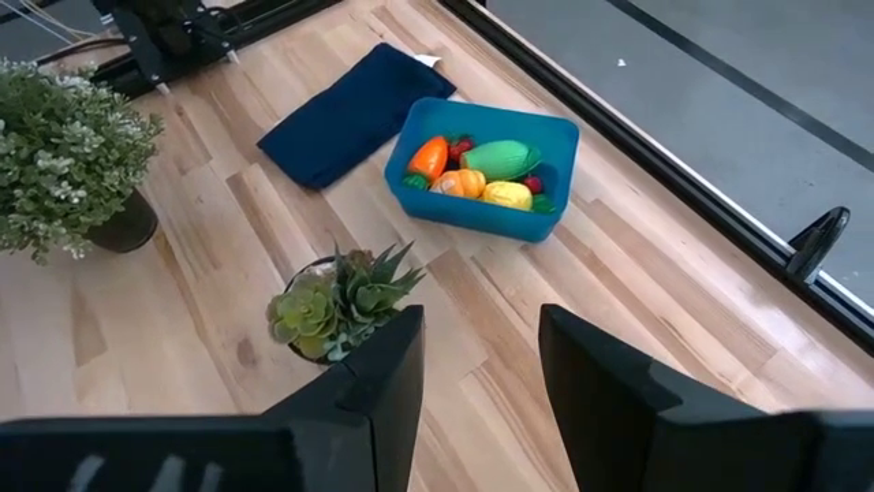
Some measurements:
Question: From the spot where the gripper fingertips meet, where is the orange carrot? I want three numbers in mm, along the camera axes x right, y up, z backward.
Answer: -33, 121, -392

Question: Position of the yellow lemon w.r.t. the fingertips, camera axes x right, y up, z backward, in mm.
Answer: 53, 71, -346

